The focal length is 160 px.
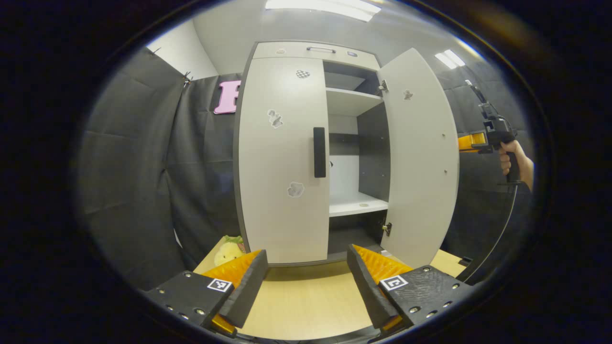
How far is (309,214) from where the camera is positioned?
1.438 ft

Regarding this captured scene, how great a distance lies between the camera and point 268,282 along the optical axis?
48.0 cm

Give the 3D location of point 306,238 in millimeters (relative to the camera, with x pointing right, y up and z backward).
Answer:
(7, -229, -445)

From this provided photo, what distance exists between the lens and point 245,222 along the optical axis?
41.4cm

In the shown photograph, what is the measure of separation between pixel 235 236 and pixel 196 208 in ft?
1.143

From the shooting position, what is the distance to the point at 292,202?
42.9cm

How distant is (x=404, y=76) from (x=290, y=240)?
27.76 inches

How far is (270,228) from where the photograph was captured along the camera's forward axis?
0.427 meters

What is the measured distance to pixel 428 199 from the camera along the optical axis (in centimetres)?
32.5

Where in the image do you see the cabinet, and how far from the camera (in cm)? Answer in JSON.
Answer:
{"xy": [306, 153], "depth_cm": 42.1}

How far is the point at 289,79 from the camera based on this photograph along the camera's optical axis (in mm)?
388

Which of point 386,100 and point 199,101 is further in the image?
point 199,101

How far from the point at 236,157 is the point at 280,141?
0.134 metres

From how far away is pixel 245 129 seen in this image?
15.24 inches

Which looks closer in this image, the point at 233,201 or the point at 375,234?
the point at 375,234

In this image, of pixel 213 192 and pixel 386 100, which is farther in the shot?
pixel 213 192

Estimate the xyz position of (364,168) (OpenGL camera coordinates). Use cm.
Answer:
(28.6, 3.5, -68.8)

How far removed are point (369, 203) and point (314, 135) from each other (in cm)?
38.3
